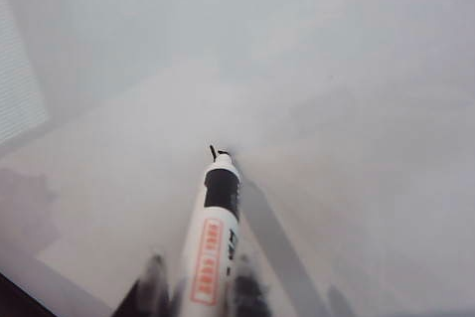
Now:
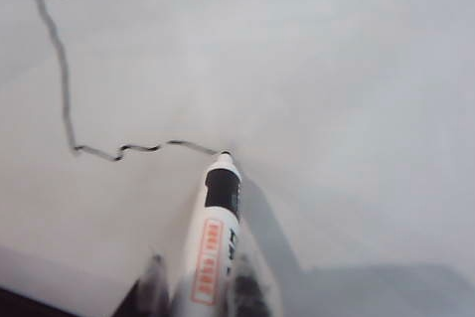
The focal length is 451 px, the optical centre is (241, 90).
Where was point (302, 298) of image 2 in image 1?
out of view
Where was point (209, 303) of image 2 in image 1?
moved
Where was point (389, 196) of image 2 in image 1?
out of view
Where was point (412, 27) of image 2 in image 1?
out of view
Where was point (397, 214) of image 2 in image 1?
out of view
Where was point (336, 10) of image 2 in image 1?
out of view
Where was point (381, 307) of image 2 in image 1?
out of view
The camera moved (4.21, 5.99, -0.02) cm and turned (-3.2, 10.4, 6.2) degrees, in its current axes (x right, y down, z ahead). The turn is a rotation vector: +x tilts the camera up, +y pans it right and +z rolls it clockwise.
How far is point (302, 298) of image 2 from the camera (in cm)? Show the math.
In image 1: out of view, so can't triangulate
Estimated depth ≈ 22.2 cm
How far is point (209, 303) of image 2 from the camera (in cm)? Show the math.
In image 1: it moved, so can't triangulate
Estimated depth ≈ 8.9 cm
